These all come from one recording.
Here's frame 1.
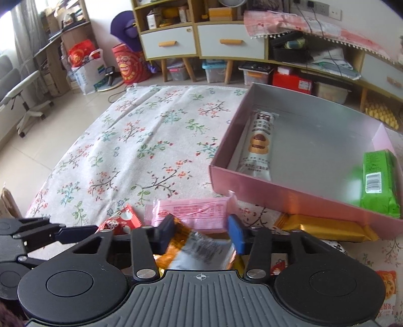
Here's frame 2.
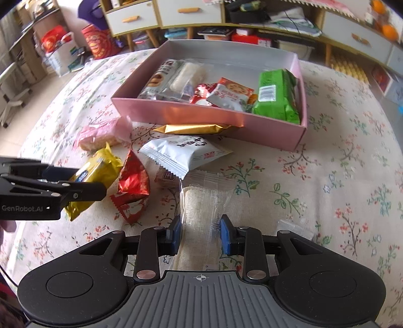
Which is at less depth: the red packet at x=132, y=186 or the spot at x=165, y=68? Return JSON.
{"result": "red packet at x=132, y=186"}

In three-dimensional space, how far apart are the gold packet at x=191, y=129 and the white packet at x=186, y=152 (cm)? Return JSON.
{"result_cm": 3.8}

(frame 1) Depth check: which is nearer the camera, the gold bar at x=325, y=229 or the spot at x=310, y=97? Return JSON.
{"result": "gold bar at x=325, y=229"}

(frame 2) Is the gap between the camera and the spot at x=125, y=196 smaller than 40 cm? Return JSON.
{"result": true}

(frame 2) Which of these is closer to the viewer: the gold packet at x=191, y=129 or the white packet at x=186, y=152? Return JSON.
{"result": "white packet"}

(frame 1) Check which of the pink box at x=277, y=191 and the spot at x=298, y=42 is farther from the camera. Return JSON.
{"result": "spot at x=298, y=42"}

